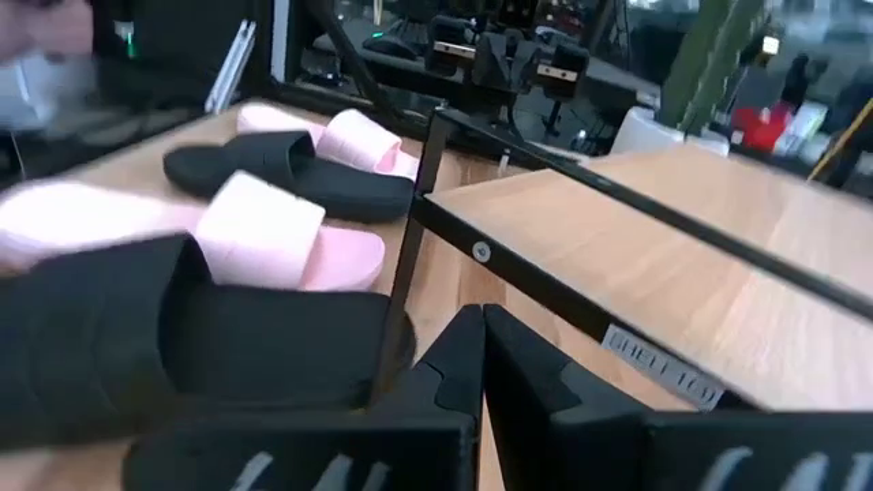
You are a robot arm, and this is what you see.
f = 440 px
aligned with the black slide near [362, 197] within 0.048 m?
No.
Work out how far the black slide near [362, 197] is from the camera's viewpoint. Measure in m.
0.437 m.
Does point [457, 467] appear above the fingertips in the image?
No.
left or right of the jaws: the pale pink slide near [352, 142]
Left.
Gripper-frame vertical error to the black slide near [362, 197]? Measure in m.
Down: 0.051 m.
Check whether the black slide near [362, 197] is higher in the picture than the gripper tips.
Yes.
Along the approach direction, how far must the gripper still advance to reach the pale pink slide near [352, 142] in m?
0.419 m.
